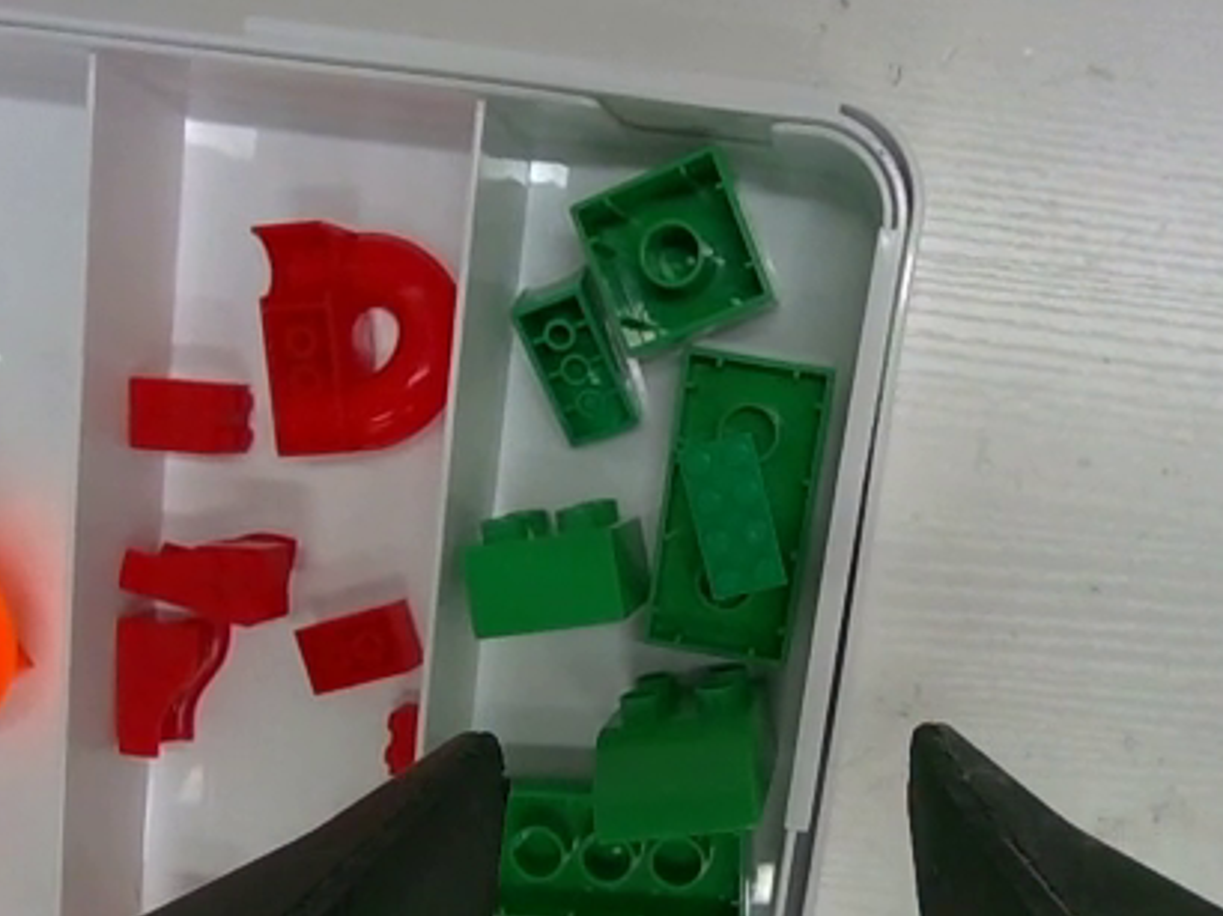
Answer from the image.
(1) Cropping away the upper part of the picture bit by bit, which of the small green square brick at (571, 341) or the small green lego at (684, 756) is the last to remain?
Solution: the small green lego
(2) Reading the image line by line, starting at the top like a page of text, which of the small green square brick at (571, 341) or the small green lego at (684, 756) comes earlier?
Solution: the small green square brick
